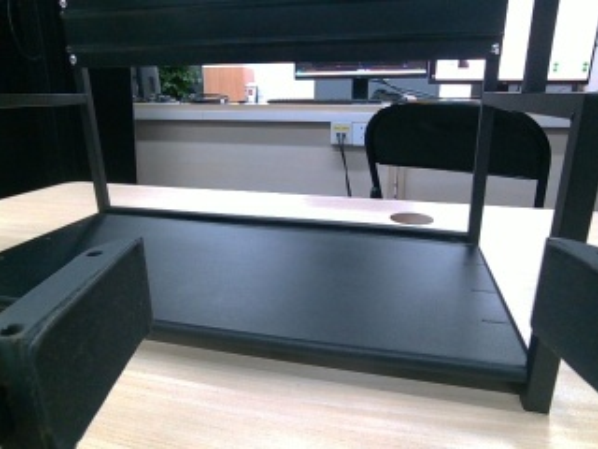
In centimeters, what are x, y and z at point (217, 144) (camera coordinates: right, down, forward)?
(-34.5, -33.8, 173.4)

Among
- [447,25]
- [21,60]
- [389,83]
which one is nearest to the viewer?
[447,25]

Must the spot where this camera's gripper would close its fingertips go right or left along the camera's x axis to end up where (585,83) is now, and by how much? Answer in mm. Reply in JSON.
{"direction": "right", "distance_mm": 1139}

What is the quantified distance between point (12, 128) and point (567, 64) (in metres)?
2.085

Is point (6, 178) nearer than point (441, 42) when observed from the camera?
No

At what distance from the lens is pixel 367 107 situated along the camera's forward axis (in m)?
1.531

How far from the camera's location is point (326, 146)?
5.282ft

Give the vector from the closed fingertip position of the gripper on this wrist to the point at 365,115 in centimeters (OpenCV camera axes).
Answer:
(24.0, -41.9, 141.8)

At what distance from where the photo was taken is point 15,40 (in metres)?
1.350

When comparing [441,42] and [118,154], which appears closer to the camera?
[441,42]

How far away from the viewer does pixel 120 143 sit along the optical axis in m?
1.575

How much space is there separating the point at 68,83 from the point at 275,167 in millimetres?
811

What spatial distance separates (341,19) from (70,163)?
1498 mm

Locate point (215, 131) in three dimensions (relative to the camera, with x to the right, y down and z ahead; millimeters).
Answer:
(-350, -391, 1721)

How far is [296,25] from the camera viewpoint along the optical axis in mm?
324

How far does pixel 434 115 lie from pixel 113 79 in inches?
46.18

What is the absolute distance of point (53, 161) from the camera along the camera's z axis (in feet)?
4.884

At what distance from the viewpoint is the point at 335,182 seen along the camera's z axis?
1.644 m

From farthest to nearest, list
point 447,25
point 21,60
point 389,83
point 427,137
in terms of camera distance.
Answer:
1. point 389,83
2. point 21,60
3. point 427,137
4. point 447,25

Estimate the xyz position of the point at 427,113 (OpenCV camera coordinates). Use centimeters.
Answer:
(31.6, -27.5, 99.7)

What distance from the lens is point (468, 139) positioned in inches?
38.82

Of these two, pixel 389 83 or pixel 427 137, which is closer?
pixel 427 137

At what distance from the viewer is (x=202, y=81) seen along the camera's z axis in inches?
178.20

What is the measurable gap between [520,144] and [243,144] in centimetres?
106.7

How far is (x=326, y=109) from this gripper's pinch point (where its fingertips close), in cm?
153.0

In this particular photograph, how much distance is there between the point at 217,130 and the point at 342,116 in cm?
53.4
